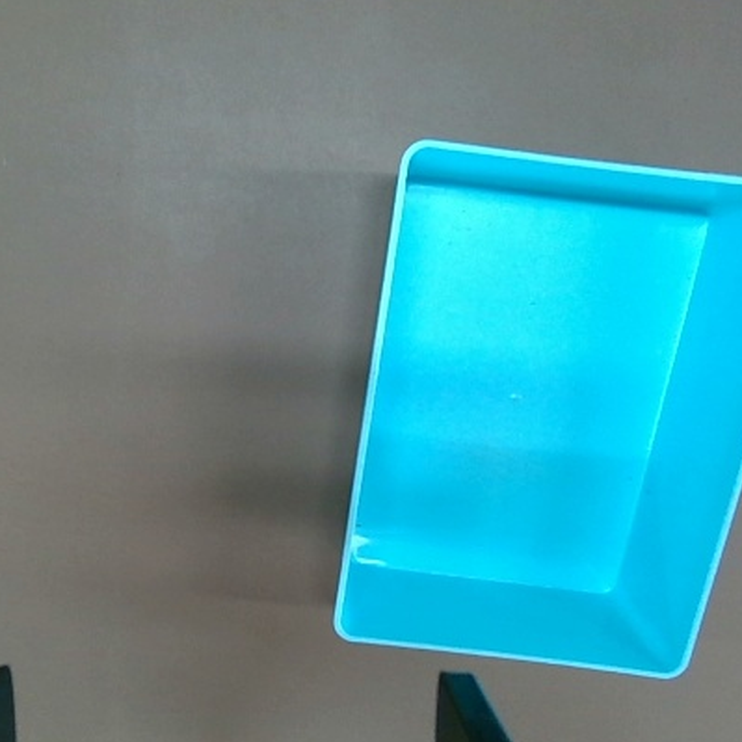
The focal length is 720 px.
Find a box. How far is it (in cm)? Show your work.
Location: (729, 410)
Opposite edges: (543, 663), (614, 164)
Span in pixels = √((614 − 543)² + (663 − 164)²) = 504 px
True span ≈ 32.4 cm
Distance = focal length × true span ÷ span in pixels = 720 × 32.4 ÷ 504 = 46.3 cm
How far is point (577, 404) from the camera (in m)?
0.534
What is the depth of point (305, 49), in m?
0.479
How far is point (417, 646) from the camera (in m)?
0.488
